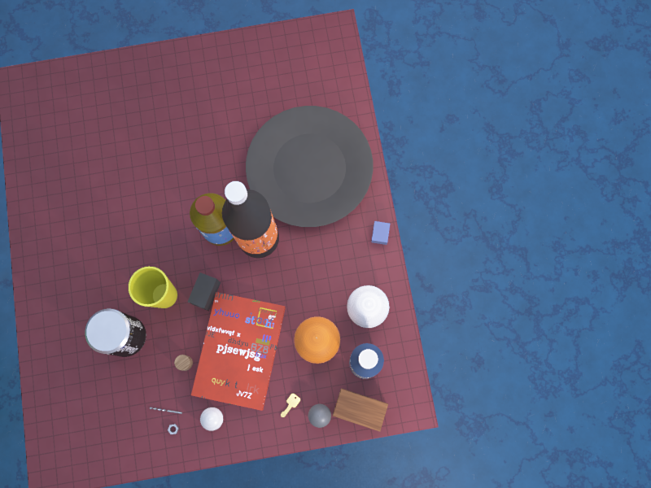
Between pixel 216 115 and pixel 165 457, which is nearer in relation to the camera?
pixel 165 457

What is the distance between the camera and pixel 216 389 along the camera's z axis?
120.5cm

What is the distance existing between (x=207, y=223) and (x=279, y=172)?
20.9 centimetres

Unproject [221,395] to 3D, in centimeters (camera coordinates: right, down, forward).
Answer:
(-18.0, 26.4, 120.2)

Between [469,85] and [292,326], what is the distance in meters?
1.117

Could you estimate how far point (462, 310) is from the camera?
190.0 centimetres

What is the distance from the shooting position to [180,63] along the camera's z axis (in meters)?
1.356

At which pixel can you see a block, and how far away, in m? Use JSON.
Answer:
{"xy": [204, 291], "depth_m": 1.215}

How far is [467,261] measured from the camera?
1.929 m

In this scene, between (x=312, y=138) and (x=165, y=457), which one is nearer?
(x=165, y=457)

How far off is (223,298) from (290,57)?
1.615ft

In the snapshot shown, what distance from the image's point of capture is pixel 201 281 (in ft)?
3.998

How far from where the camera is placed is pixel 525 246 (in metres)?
1.936

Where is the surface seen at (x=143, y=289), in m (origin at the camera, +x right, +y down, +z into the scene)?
(-0.318, 0.079, 1.211)

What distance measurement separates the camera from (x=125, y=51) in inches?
53.69

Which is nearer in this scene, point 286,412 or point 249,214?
point 249,214

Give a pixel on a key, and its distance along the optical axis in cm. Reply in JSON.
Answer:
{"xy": [291, 403], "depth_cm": 121.1}

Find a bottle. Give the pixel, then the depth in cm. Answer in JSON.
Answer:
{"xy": [210, 219], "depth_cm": 115.1}

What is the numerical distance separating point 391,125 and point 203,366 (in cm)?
106.1

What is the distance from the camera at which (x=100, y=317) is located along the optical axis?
1.142 meters
